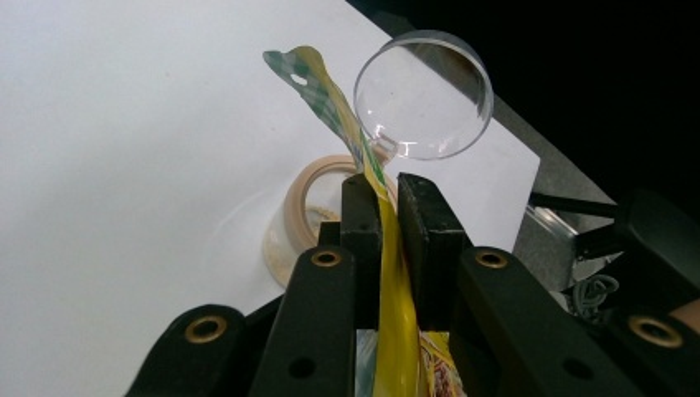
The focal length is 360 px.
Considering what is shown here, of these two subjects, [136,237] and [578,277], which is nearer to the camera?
[136,237]

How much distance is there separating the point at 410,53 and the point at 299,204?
104 mm

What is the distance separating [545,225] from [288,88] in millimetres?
1362

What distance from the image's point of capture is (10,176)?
0.242 meters

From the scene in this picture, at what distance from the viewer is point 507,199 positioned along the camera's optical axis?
0.413 meters

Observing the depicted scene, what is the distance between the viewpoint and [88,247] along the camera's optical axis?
244 mm

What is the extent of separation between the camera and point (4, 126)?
0.824 ft

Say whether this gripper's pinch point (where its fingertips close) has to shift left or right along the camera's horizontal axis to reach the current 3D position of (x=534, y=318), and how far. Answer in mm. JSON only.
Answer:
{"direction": "right", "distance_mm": 19}

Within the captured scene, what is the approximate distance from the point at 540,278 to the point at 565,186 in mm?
452

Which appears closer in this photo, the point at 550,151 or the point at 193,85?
the point at 193,85

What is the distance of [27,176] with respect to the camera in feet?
0.805

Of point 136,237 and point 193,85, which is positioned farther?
point 193,85

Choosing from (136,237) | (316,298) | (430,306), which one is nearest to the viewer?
(316,298)

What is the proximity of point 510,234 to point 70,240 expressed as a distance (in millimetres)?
399

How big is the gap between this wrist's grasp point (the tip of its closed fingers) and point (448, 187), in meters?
0.292

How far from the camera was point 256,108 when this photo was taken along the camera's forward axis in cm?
33.5

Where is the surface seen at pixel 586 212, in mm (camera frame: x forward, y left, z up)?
(1291, -859, -49)

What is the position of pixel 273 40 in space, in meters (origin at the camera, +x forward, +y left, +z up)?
(0.373, 0.080, 0.165)

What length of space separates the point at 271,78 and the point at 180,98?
0.289 ft

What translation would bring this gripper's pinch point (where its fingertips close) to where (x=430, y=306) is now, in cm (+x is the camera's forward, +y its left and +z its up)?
(-2.8, -0.9, -2.3)

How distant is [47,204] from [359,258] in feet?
0.872

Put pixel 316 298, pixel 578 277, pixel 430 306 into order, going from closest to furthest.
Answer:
pixel 316 298 < pixel 430 306 < pixel 578 277

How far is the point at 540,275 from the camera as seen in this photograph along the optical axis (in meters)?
1.317

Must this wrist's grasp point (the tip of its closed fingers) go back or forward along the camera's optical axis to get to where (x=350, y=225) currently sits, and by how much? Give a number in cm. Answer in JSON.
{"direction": "back", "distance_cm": 2.8}

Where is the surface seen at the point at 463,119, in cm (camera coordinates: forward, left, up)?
(20.7, -6.5, 4.6)

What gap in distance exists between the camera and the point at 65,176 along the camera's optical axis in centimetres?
25.4

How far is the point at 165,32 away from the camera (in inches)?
12.94
